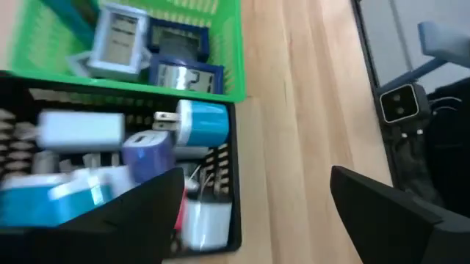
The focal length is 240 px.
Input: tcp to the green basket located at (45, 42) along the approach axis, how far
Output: 7.8 centimetres
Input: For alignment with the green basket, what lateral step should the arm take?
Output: Left 14.4 centimetres
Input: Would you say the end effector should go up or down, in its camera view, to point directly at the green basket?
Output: Up
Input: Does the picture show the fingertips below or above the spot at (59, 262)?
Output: Above
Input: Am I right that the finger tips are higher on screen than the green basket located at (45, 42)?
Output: No
